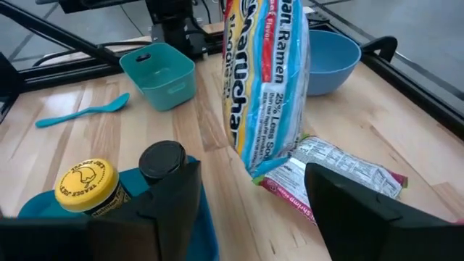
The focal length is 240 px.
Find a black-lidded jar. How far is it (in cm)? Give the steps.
Position in the image: (163, 158)
Endpoints: (141, 171), (183, 147)
Size in the image = √((183 − 141)² + (171 − 147)²) = 48 px
Actual size ≈ 4.3 cm
Distance = focal length × actual size ÷ size in the image = 240 × 4.3 ÷ 48 = 21.5 cm
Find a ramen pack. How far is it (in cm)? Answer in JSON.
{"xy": [266, 31], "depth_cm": 11.6}
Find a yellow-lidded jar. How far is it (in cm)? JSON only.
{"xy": [90, 191], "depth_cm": 19.5}
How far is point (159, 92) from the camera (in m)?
0.39
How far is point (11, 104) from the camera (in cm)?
48.5
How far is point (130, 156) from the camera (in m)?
0.36
